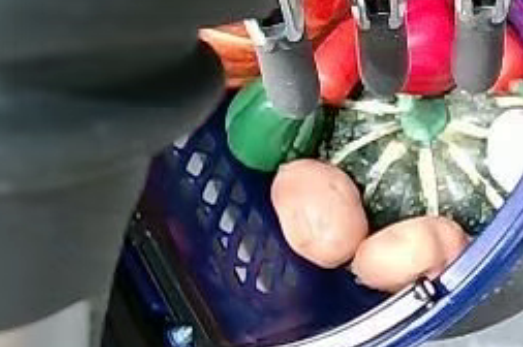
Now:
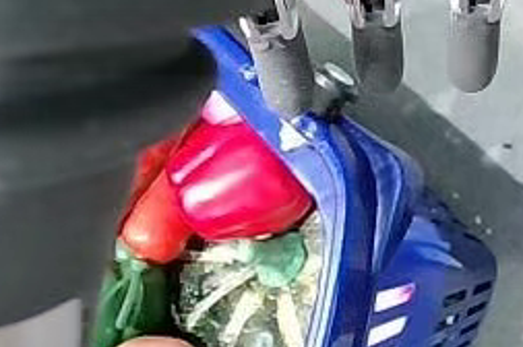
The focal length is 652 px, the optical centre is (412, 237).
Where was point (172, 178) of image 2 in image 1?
hidden
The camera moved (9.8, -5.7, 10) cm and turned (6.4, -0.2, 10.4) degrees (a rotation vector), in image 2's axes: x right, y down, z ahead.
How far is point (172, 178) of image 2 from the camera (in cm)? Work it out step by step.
In image 1: hidden, so can't triangulate
Depth by eye ≈ 43.5 cm
